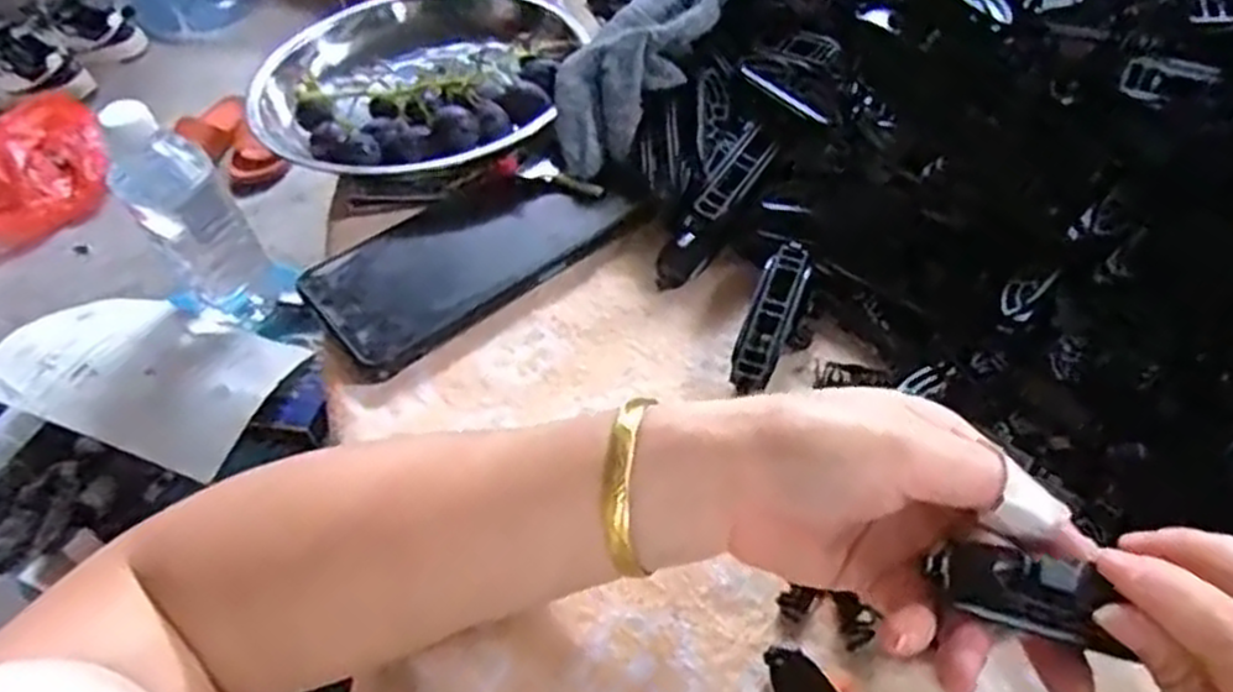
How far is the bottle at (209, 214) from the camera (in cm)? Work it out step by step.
Edges: (106, 105), (266, 318)
Real size across the line of sight ≈ 20.6 cm
Size in the image = √((266 − 106)² + (318 − 105)²) = 266 px
Focal length ≈ 930 px
Distance from the camera = focal length × real size / size in the image = 930 × 20.6 / 266 = 72.0 cm
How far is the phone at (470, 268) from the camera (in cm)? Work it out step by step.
Edges: (356, 366), (632, 196)
Real size across the line of sight ≈ 15.7 cm
Size in the image = √((632 − 356)² + (366 − 196)²) = 324 px
Distance from the camera = focal length × real size / size in the image = 930 × 15.7 / 324 = 45.1 cm
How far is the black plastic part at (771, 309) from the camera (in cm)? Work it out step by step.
Edges: (800, 243), (744, 394)
Real size across the line of sight ≈ 7.0 cm
Size in the image = √((800 − 744)² + (394 − 243)²) = 161 px
Distance from the camera = focal length × real size / size in the image = 930 × 7.0 / 161 = 40.4 cm
